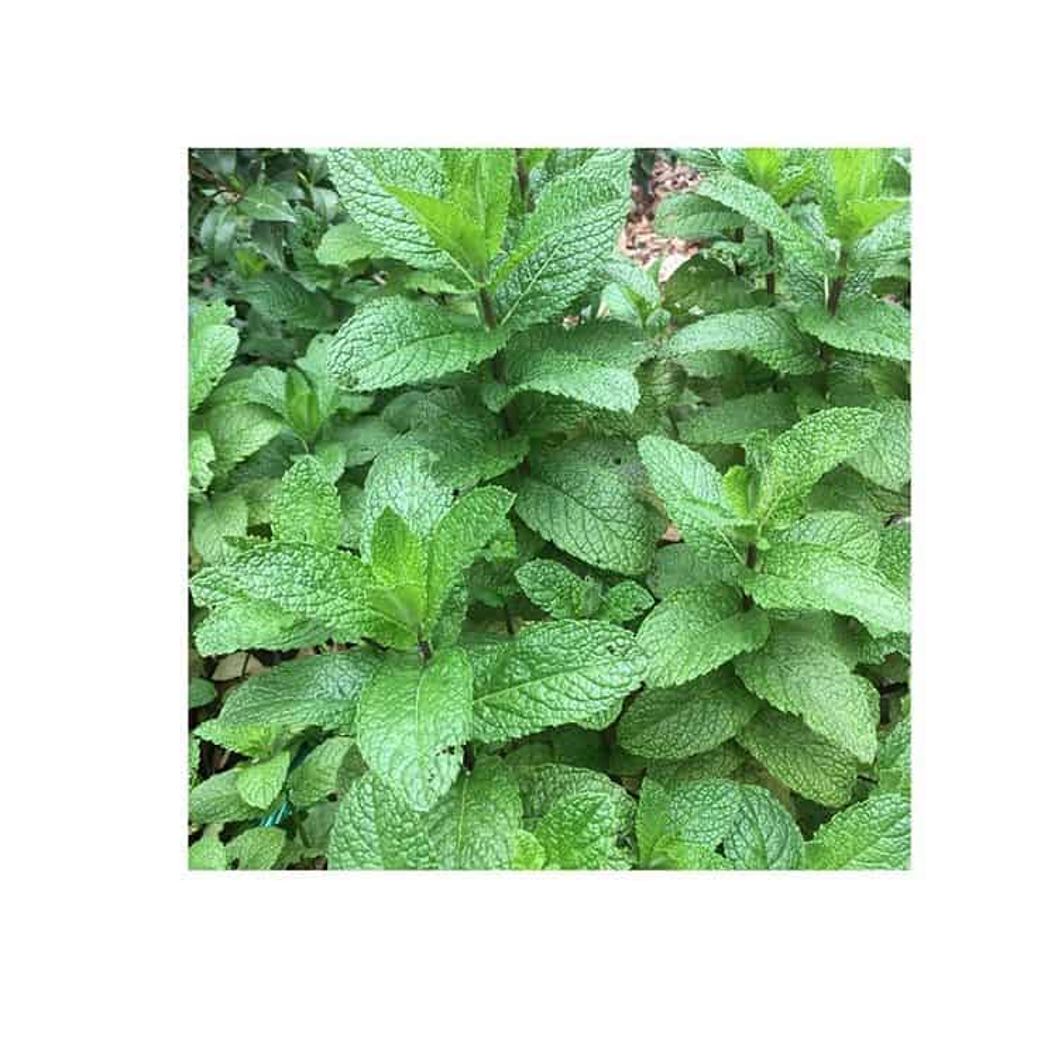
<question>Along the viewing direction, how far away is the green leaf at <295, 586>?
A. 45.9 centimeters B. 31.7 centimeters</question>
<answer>A</answer>
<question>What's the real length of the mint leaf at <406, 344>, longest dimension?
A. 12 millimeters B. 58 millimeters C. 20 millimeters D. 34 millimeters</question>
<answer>B</answer>
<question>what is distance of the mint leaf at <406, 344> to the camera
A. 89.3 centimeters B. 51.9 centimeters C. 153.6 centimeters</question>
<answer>B</answer>
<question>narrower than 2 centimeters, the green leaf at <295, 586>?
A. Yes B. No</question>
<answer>B</answer>
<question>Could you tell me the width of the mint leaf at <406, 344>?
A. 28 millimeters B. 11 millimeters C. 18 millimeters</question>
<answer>A</answer>
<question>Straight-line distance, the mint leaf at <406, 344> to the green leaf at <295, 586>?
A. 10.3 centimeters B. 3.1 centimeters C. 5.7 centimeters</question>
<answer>A</answer>
